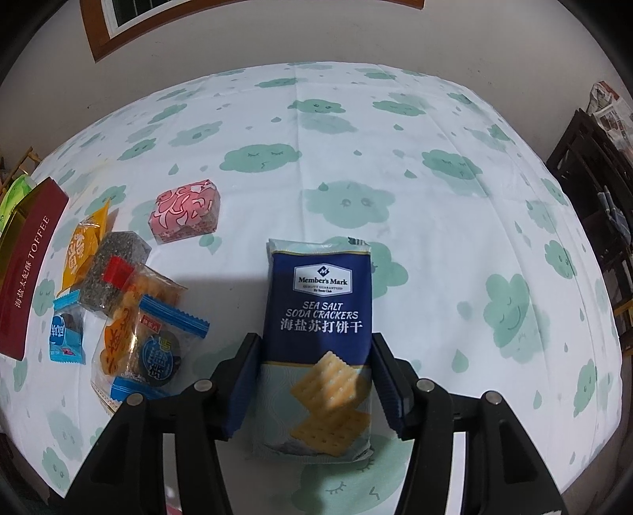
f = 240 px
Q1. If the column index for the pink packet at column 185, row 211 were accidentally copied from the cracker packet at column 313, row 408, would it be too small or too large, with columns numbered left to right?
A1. too large

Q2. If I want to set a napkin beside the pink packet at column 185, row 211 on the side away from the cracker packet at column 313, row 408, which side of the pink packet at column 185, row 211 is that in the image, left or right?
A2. left

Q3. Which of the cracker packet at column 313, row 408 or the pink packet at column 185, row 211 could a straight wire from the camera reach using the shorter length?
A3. the cracker packet

